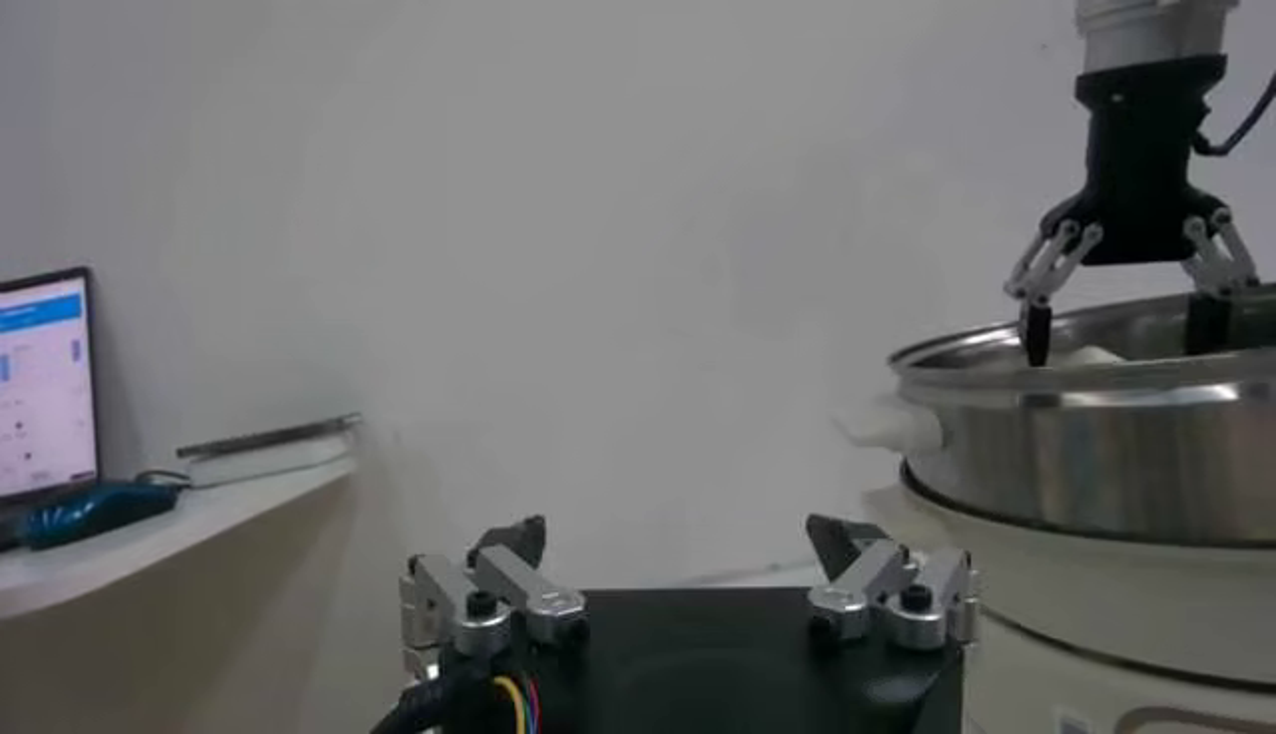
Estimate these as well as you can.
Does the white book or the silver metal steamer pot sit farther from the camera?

The white book

